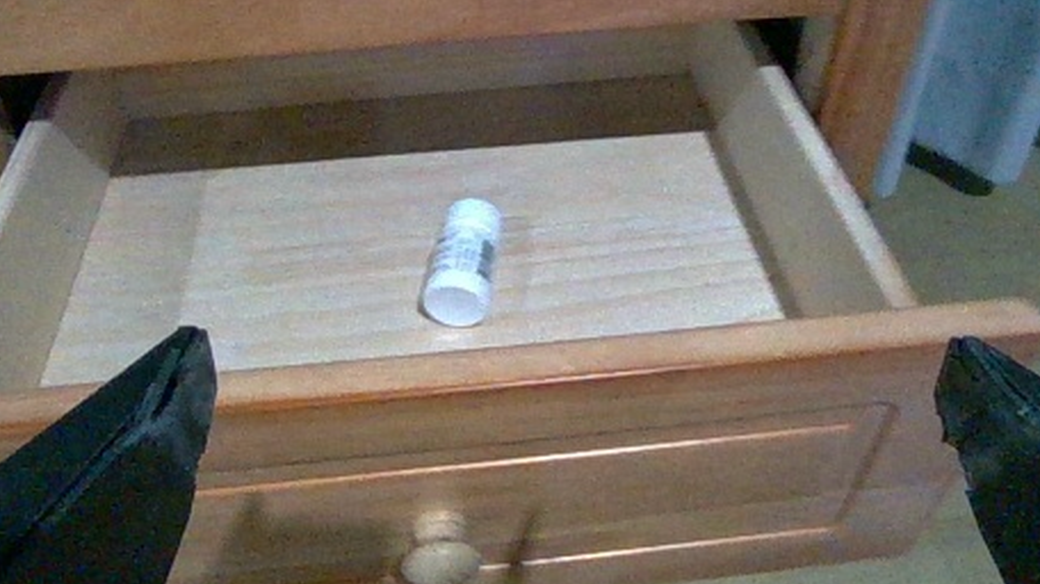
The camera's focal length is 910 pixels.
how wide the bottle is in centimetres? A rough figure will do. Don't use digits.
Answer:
Three centimetres
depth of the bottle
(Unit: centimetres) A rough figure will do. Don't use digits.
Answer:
Forty centimetres
